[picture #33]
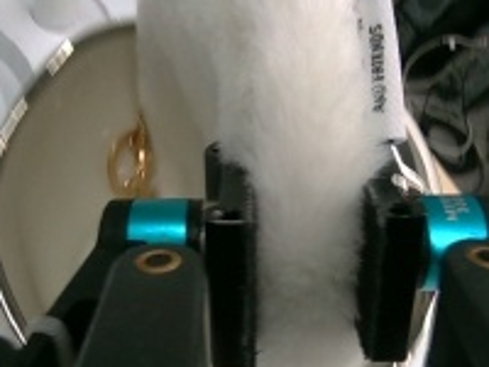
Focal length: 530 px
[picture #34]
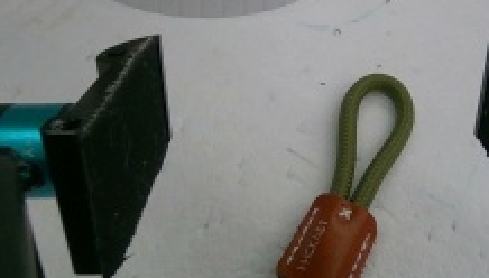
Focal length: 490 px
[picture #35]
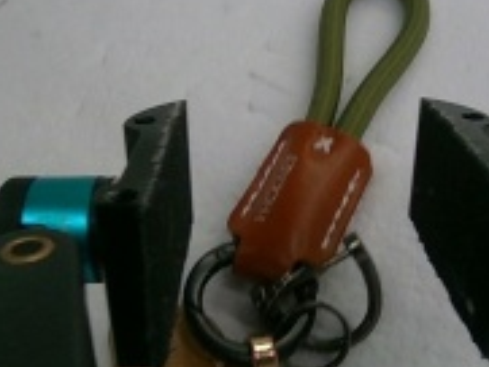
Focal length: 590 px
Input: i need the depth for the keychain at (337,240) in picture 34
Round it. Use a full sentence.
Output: The camera is separated from the keychain at (337,240) in picture 34 by 15 cm.
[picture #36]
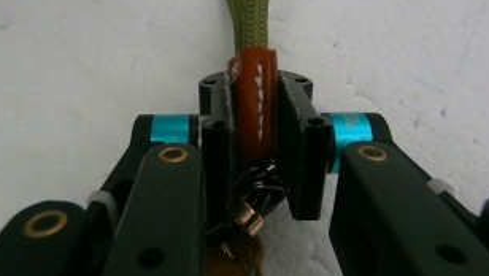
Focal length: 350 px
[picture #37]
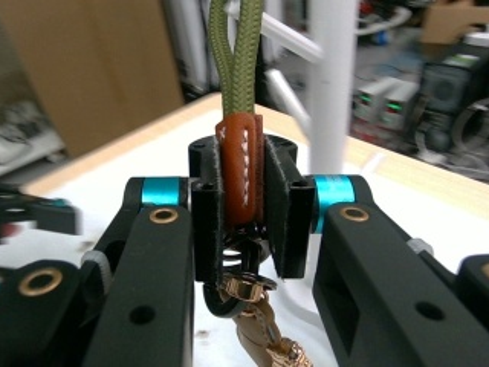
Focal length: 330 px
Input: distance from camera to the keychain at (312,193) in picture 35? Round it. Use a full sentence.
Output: The keychain at (312,193) in picture 35 is at a depth of 12 cm.
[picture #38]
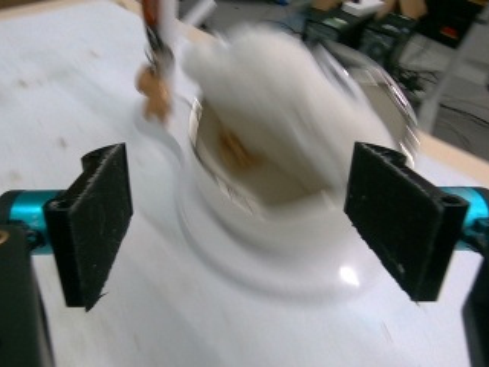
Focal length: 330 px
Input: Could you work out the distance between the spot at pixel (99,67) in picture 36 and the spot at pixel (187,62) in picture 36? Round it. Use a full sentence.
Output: Between the spot at pixel (99,67) in picture 36 and the spot at pixel (187,62) in picture 36, the distance is 3 cm.
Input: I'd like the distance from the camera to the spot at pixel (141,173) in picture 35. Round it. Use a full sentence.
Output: From the lens, the spot at pixel (141,173) in picture 35 is about 8 cm away.
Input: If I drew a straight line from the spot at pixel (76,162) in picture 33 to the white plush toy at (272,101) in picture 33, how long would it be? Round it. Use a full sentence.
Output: The white plush toy at (272,101) in picture 33 lies at a distance from the spot at pixel (76,162) in picture 33 of about 9 cm.
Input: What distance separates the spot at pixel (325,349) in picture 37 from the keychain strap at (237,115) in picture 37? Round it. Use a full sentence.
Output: A string stretched from the spot at pixel (325,349) in picture 37 to the keychain strap at (237,115) in picture 37 would measure 20 cm.
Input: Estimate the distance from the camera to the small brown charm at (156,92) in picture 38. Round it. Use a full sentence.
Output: Looking through the camera, the small brown charm at (156,92) in picture 38 is about 29 cm away.
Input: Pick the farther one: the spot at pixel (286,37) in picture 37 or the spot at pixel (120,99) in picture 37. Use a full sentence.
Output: Between the spot at pixel (286,37) in picture 37 and the spot at pixel (120,99) in picture 37, the greater distance from the camera belongs to the spot at pixel (120,99) in picture 37.
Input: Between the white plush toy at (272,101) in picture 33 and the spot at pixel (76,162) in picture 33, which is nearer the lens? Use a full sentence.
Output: Between the spot at pixel (76,162) in picture 33 and the white plush toy at (272,101) in picture 33, the one closer to the camera is the white plush toy at (272,101) in picture 33.
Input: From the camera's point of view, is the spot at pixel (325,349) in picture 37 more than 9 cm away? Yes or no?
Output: yes
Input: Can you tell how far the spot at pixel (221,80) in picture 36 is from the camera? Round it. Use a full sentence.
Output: The depth of the spot at pixel (221,80) in picture 36 is 9 cm.
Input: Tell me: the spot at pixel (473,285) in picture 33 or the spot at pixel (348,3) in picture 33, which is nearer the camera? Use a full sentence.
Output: Of the spot at pixel (348,3) in picture 33 and the spot at pixel (473,285) in picture 33, the one nearer the lens is the spot at pixel (473,285) in picture 33.
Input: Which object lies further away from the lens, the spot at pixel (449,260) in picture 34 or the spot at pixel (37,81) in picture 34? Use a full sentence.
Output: Of the pair the spot at pixel (449,260) in picture 34 and the spot at pixel (37,81) in picture 34, the one farther out is the spot at pixel (37,81) in picture 34.
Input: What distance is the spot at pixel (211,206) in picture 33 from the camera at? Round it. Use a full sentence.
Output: The distance between the lens and the spot at pixel (211,206) in picture 33 is 9 cm.
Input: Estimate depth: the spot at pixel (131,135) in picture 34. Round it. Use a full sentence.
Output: Along the camera's viewing axis, the spot at pixel (131,135) in picture 34 is 9 cm out.
